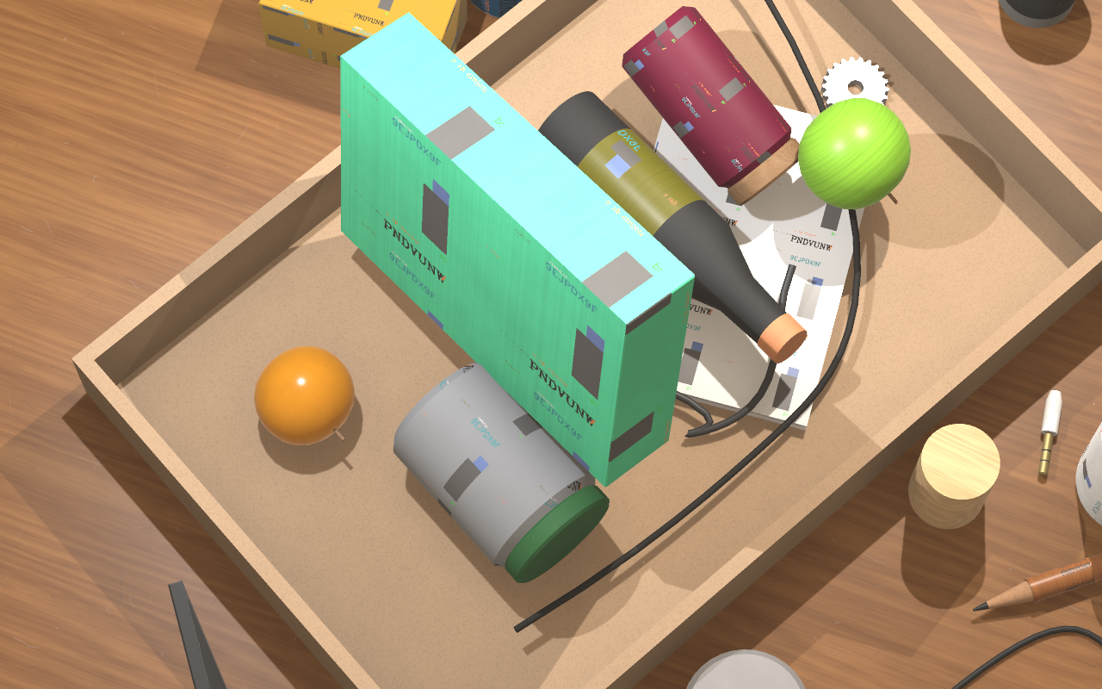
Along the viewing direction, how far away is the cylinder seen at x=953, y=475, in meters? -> 2.08 m
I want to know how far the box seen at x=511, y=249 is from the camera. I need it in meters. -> 1.96 m
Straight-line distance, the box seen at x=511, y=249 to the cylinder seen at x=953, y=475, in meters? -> 0.34 m
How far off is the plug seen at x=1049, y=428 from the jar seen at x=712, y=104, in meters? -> 0.32 m
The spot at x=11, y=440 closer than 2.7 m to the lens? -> yes
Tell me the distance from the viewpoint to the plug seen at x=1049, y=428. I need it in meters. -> 2.16 m
